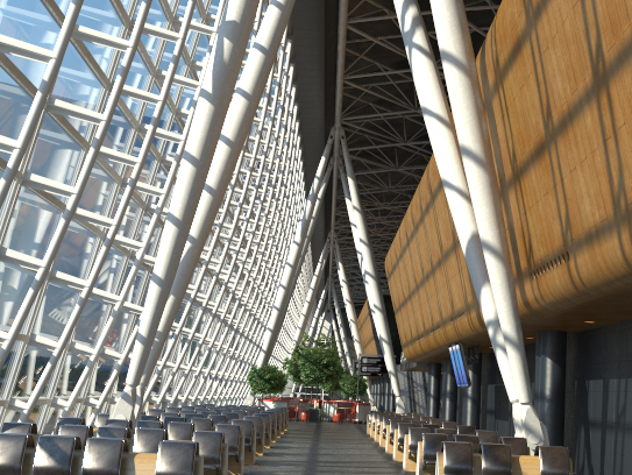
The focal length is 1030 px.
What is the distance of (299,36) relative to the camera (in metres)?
37.2

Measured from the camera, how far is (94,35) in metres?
14.8

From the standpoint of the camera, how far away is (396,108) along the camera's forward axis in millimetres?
57310

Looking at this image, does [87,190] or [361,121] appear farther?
[361,121]

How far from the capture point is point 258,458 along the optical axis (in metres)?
21.9

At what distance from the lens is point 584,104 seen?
43.3ft

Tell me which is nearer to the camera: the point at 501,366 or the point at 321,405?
the point at 501,366

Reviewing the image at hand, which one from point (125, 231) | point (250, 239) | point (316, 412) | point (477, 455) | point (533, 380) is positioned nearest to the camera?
point (477, 455)

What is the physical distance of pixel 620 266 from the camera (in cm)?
1308

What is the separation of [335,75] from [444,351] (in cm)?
1438

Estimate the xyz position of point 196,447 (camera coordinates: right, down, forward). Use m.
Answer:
(-1.34, 2.34, 11.27)

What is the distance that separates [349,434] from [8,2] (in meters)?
26.3

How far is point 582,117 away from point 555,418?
33.4 feet

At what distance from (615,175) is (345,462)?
36.6ft

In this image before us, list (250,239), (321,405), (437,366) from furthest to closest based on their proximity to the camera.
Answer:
1. (321,405)
2. (437,366)
3. (250,239)

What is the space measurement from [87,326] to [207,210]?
3.43 meters

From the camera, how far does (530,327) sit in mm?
21622

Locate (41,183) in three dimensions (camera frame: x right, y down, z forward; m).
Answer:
(-3.86, -0.75, 14.50)

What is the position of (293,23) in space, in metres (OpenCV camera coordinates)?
(-0.77, -7.29, 35.98)

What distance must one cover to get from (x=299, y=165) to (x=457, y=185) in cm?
3234

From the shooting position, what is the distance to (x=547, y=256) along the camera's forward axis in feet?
54.4

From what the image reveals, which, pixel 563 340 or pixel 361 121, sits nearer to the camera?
pixel 563 340

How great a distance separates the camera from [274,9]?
74.3 feet
